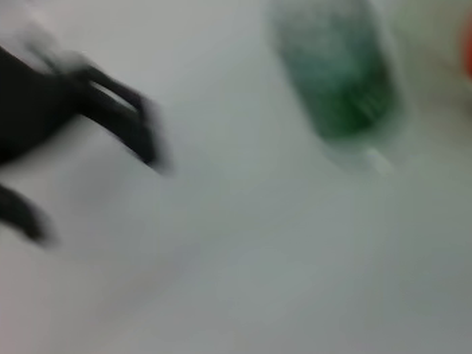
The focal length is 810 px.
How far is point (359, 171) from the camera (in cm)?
50.2
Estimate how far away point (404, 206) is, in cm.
47.3
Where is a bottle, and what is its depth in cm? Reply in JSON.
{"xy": [323, 30], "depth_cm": 43.5}
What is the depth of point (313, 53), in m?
0.443
